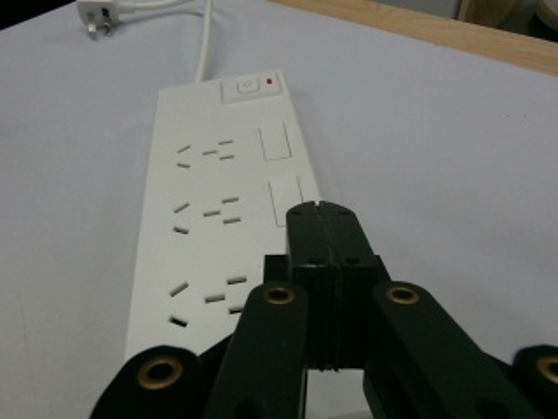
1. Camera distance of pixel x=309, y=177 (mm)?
Pixel x=309, y=177 lies at roughly 183 millimetres from the camera.
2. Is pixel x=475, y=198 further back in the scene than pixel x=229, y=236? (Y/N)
Y
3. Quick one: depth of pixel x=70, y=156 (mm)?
The range from the camera to pixel x=70, y=156 is 255 millimetres.
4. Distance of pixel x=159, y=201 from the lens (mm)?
As far as I can tell, pixel x=159, y=201 is 183 millimetres from the camera.
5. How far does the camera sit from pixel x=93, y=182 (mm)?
The camera sees pixel x=93, y=182 at a depth of 235 millimetres.
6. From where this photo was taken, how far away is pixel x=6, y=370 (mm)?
In camera coordinates, pixel x=6, y=370 has a depth of 160 millimetres.
